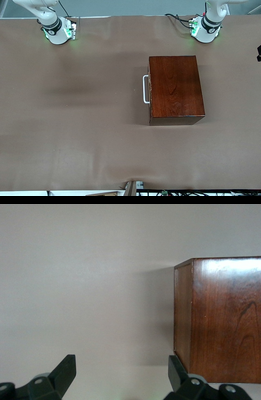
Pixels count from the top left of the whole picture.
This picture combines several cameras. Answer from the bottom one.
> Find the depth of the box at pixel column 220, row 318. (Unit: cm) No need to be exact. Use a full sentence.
Seen from the camera, the box at pixel column 220, row 318 lies at a depth of 41 cm.
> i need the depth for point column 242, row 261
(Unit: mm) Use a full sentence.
Along the camera's viewing axis, point column 242, row 261 is 395 mm out.
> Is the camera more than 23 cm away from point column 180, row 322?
Yes.
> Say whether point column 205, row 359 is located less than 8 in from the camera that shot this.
No.
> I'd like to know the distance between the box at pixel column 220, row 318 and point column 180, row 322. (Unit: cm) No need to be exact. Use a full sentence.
Point column 180, row 322 lies at a distance from the box at pixel column 220, row 318 of about 14 cm.
